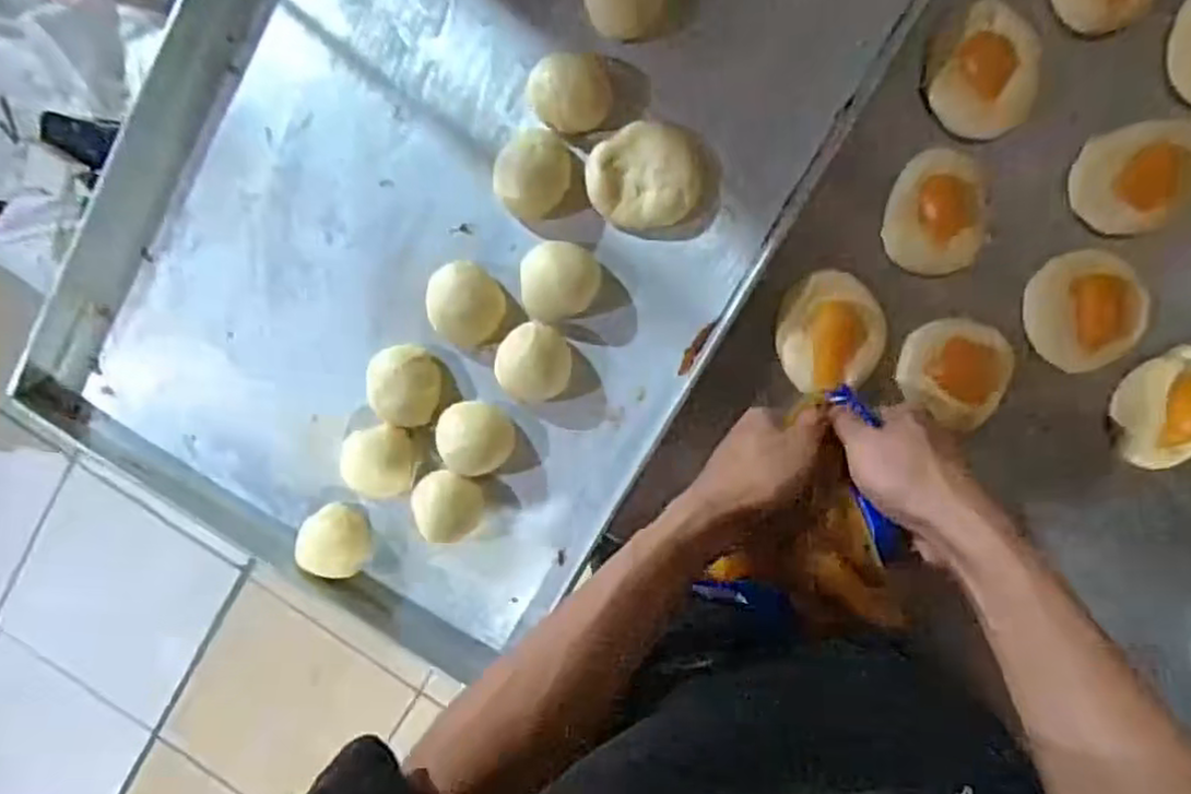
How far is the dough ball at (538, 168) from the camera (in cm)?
53.6
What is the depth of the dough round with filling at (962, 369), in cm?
52.6
